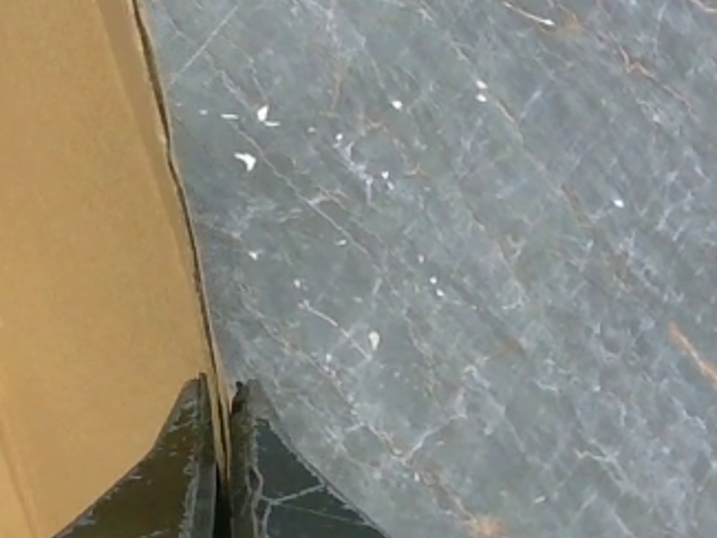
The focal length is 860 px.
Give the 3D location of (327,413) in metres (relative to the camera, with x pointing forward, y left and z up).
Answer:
(0.430, 0.016, -0.072)

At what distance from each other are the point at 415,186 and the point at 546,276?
0.094 m

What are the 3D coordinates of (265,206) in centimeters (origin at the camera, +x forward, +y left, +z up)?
(42.1, 4.6, 3.0)

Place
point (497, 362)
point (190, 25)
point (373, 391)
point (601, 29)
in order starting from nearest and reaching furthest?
point (190, 25) < point (373, 391) < point (497, 362) < point (601, 29)

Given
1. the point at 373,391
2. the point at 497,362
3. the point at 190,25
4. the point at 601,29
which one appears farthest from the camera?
the point at 601,29

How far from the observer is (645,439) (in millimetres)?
520

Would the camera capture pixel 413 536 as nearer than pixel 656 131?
Yes

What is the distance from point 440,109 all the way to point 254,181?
114mm

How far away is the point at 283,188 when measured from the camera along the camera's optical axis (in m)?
0.426

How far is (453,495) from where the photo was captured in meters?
0.460

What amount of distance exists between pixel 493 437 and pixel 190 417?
0.373 meters

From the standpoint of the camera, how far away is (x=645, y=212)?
1.737 ft

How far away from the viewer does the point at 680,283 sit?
0.539m

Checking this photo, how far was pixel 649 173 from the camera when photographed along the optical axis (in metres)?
0.533

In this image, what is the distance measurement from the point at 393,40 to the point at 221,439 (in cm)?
37.3

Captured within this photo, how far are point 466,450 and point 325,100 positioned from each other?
197 millimetres

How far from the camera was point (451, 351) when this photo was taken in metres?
0.464

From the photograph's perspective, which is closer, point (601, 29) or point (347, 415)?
point (347, 415)

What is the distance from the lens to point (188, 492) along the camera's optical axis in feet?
0.303

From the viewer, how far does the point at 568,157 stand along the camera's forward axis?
1.662 feet

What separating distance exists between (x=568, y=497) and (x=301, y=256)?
20.7cm

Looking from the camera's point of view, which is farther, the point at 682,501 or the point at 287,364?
the point at 682,501

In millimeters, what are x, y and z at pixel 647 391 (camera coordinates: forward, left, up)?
(523, -165, -72)
